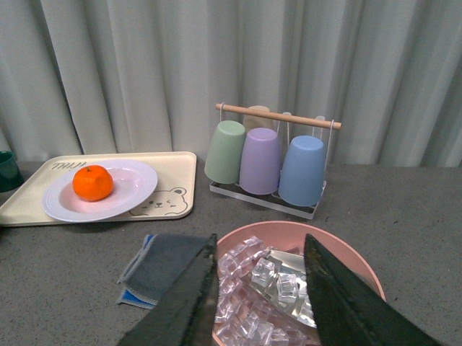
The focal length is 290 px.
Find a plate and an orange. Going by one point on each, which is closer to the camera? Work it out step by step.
Plate: pixel (133, 176), depth ≈ 66.7 cm
Orange: pixel (92, 182), depth ≈ 56.9 cm
Compare the depths: 56.9 < 66.7
Answer: orange
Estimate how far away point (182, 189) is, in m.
0.640
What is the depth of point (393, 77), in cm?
63.8
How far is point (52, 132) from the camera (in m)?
0.716
